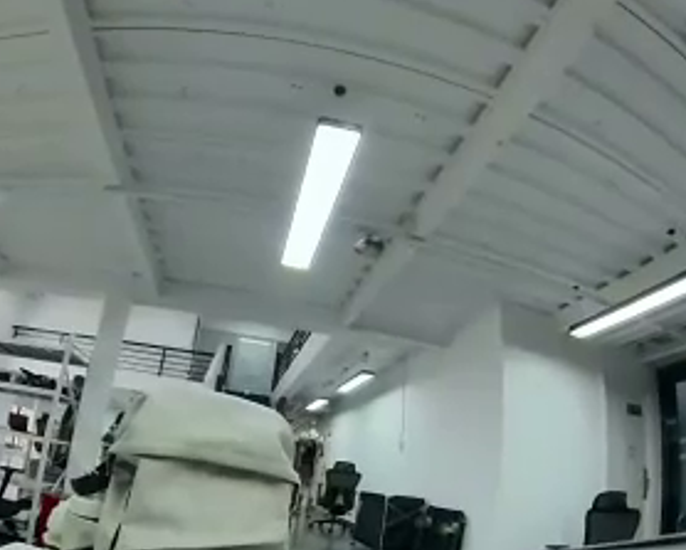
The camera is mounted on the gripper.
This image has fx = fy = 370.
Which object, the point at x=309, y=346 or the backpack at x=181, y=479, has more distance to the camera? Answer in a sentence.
Seen from the camera, of the point at x=309, y=346 and the backpack at x=181, y=479 the further one is the point at x=309, y=346.
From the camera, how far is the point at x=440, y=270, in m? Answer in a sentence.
In camera coordinates, the point at x=440, y=270 has a depth of 3.428 meters.
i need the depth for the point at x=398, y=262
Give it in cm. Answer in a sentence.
The estimated depth of the point at x=398, y=262 from the camera is 303.0 centimeters.
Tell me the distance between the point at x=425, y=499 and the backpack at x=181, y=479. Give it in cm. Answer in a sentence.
The actual distance between the point at x=425, y=499 and the backpack at x=181, y=479 is close to 395.0 centimeters.
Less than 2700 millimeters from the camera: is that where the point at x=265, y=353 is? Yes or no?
No
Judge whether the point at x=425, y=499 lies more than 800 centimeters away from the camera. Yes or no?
No
